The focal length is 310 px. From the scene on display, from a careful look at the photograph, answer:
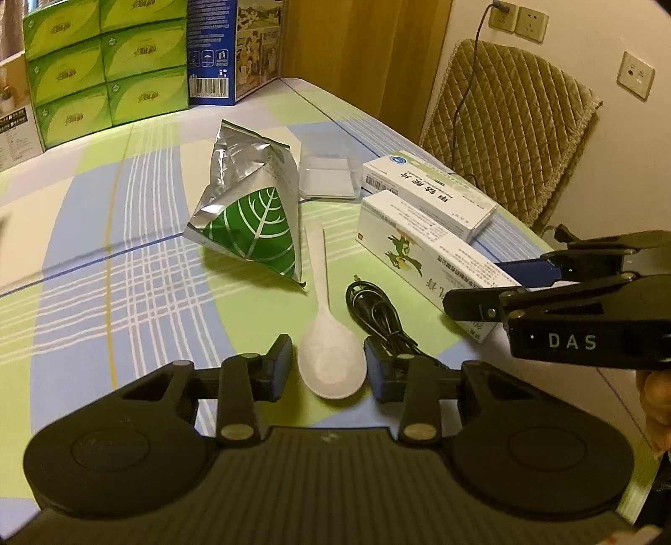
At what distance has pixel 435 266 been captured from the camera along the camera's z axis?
0.188 m

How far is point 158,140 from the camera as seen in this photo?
13.23 inches

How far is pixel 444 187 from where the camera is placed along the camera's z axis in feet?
0.884

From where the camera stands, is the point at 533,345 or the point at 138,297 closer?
the point at 533,345

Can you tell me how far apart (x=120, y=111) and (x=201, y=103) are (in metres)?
0.138

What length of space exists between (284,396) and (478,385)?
3.95 inches

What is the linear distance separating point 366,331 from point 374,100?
756 mm

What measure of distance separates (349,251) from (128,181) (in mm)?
238

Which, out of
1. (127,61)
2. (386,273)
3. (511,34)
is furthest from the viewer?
(511,34)

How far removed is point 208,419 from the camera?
12.9cm

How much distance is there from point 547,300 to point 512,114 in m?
0.694

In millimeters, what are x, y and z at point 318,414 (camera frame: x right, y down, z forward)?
(-6, 73, 141)

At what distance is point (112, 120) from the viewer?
35.7cm

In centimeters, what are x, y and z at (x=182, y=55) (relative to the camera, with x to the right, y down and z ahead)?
(-21.9, -31.3, 34.6)

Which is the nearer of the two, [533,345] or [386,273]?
[533,345]

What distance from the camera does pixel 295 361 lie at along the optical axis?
0.157 meters

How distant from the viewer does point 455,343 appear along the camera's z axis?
0.593ft

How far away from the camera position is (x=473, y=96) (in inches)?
25.63

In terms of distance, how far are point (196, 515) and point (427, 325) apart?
17.5 cm

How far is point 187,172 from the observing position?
0.283 meters

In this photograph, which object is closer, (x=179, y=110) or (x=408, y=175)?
(x=408, y=175)

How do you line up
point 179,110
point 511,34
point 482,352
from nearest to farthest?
point 482,352 → point 179,110 → point 511,34

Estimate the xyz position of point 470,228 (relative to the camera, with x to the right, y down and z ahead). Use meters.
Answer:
(0.111, -0.030, 0.229)
